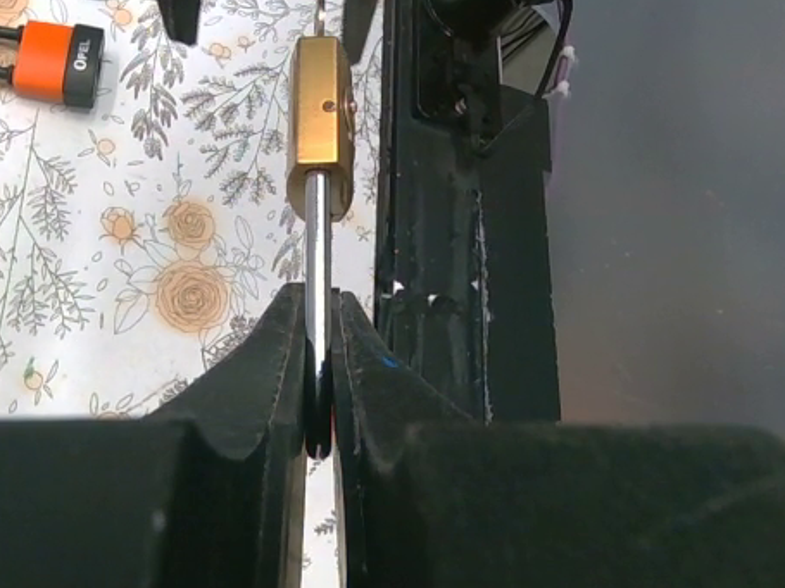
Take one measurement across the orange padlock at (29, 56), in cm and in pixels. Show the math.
Actual span ~ 4.2 cm
Endpoints: (24, 96), (35, 21)
Span in the image = sqrt((35 - 24)**2 + (96 - 21)**2) = 76 px
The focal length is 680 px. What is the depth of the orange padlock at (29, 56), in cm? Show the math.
Distance from the camera = focal length * actual span / span in the image = 680 * 4.2 / 76 = 37.6 cm
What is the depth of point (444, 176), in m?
0.462
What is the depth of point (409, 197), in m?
0.445
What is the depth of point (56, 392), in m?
0.327
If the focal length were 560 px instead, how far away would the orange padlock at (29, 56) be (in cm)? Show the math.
Distance from the camera = focal length * actual span / span in the image = 560 * 4.2 / 76 = 30.9 cm
